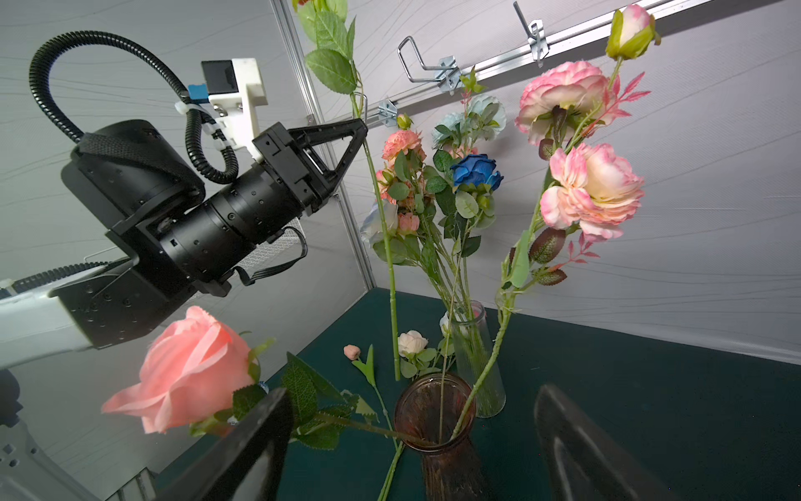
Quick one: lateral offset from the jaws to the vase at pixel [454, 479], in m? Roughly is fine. 0.05 meters to the right
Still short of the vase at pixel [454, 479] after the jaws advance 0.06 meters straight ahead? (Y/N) Y
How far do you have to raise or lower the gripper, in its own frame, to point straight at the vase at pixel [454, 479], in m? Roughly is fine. 0.30 meters down
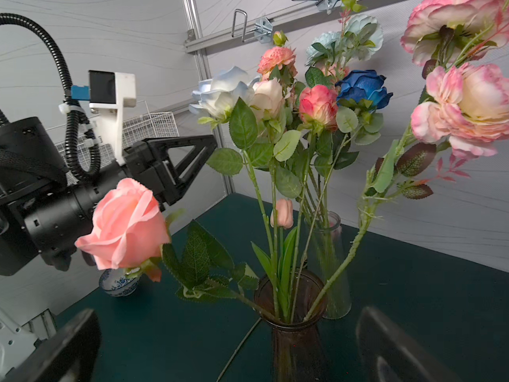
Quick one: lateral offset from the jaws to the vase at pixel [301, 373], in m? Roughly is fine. 0.11 meters to the right
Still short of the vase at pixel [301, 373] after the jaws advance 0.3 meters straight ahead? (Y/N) N
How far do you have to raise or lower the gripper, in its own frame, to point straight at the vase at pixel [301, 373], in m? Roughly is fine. 0.31 meters down
